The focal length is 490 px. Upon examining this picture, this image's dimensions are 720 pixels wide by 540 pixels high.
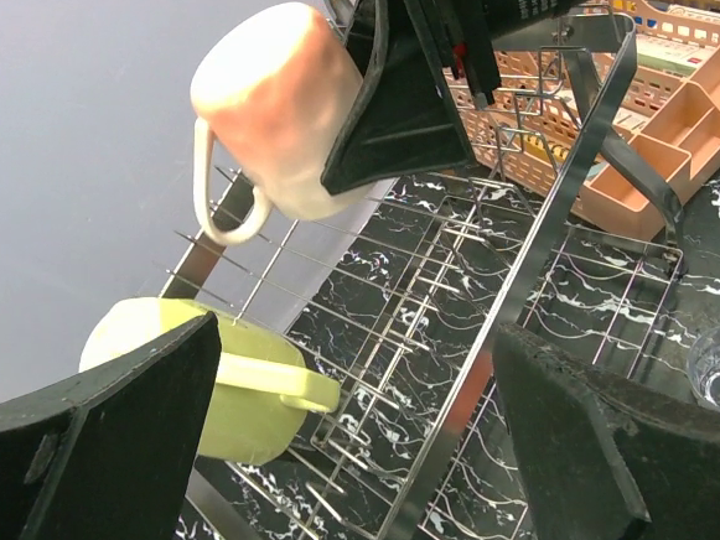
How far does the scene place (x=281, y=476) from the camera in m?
0.672

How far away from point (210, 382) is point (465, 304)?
0.543 meters

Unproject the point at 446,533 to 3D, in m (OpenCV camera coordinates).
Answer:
(0.097, 0.294, 0.540)

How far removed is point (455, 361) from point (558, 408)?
1.768 ft

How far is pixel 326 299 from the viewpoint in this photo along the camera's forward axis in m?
0.771

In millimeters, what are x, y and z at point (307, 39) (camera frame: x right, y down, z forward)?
(-24, -108, 226)

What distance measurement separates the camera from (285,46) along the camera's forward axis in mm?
225

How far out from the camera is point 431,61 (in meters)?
0.192

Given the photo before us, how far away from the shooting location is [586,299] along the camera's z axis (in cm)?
57.6

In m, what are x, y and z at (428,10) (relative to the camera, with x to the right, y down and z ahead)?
(0.025, -0.097, 0.180)

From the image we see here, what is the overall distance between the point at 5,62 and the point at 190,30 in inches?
7.19

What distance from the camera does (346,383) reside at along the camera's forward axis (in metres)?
0.687

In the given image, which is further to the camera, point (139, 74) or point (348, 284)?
point (348, 284)

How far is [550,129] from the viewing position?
66.3 centimetres

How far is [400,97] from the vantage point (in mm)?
214

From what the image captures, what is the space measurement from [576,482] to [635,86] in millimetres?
668

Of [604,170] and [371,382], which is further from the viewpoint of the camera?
[371,382]

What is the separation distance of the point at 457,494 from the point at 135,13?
2.065 ft

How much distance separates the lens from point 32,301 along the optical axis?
544mm

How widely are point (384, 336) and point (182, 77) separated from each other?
1.359ft

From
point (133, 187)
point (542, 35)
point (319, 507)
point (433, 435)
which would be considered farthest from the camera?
point (319, 507)

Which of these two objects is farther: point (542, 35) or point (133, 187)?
point (133, 187)

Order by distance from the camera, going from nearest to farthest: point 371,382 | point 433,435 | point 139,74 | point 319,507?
point 433,435 < point 139,74 < point 319,507 < point 371,382
